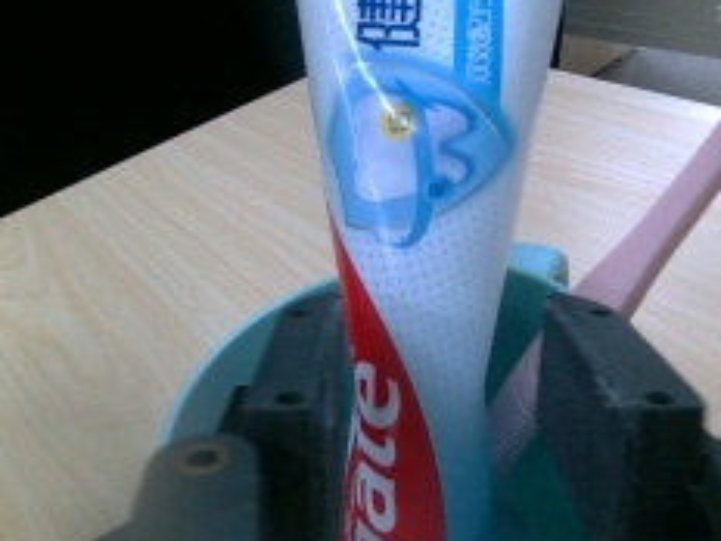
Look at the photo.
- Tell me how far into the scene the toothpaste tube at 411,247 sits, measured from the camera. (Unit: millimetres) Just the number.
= 88
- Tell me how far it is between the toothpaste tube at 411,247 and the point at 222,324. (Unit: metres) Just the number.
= 0.229
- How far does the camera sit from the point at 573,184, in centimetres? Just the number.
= 34.3
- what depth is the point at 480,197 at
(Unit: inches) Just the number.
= 3.4
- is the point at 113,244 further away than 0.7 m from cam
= no
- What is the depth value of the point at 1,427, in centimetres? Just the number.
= 27.7
